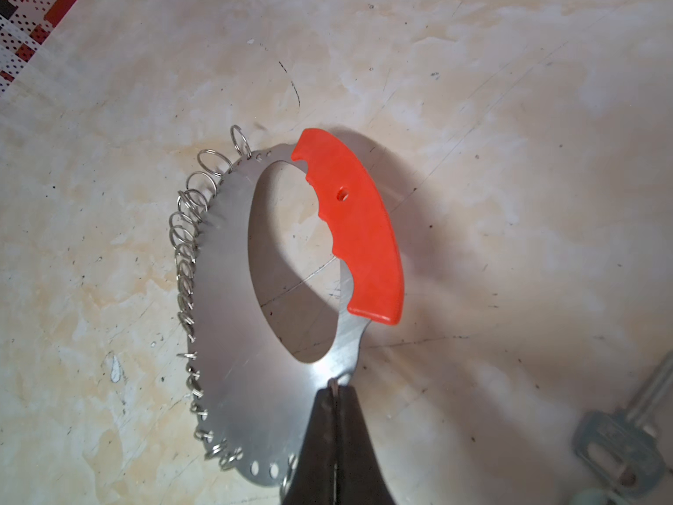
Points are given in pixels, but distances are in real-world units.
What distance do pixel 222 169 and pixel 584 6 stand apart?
23.1cm

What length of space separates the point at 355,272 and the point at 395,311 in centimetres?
2.2

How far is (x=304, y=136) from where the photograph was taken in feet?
0.544

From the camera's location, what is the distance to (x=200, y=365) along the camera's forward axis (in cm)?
17.0

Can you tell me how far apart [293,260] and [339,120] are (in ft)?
0.292

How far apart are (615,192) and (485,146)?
0.189 ft

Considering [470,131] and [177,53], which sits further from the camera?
[177,53]

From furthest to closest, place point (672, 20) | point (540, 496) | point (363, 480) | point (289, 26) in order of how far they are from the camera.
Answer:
point (289, 26) > point (672, 20) > point (540, 496) > point (363, 480)

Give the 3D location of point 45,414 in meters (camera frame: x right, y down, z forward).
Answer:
(-0.201, 0.105, 0.205)

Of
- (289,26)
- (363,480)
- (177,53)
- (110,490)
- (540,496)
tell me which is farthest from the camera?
(177,53)

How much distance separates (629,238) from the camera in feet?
0.408

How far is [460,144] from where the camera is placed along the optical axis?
158mm

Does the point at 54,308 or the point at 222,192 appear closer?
the point at 222,192

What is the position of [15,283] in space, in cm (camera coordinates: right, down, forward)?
(-27.9, 2.5, 25.5)

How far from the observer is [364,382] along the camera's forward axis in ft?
0.472

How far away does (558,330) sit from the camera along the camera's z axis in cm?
12.5

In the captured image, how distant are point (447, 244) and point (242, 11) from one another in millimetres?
257

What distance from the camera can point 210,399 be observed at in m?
0.162

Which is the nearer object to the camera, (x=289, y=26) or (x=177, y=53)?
(x=289, y=26)

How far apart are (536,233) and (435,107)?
0.085 meters

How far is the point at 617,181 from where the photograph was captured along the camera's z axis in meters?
0.131

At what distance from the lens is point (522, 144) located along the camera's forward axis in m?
0.148

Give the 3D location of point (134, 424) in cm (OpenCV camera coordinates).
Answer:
(-12.2, 9.7, 18.0)
